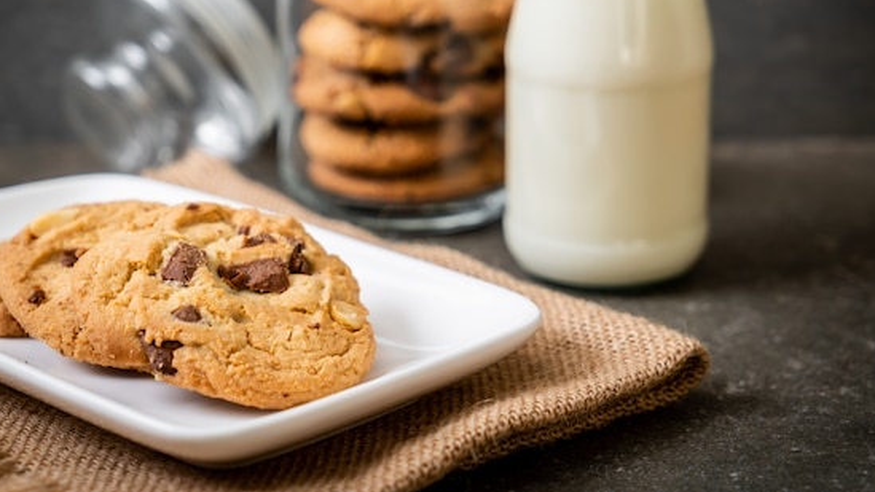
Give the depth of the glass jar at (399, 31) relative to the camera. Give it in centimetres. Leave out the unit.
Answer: 68.2
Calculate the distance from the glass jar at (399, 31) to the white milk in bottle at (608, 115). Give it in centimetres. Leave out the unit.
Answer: 8.5
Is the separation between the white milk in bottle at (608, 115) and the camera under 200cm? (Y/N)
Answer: Y
